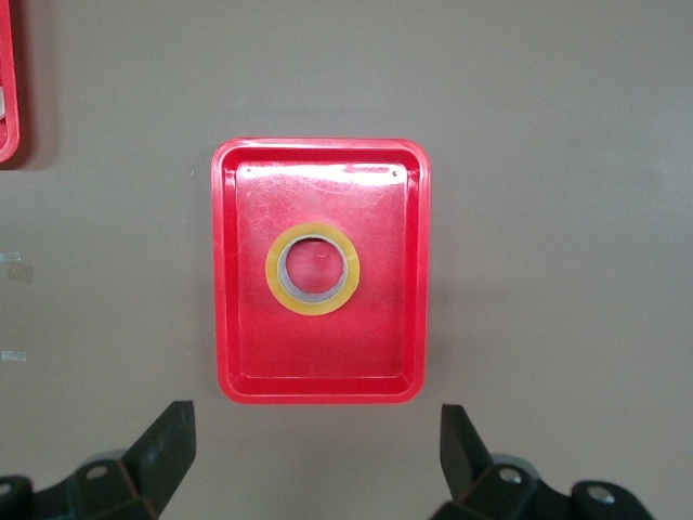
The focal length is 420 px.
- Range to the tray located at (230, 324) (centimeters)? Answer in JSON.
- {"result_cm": 53.2}
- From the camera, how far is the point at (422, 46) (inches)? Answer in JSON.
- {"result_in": 20.5}
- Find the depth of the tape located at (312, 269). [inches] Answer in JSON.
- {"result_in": 21.5}
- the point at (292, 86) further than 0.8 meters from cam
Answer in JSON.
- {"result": false}
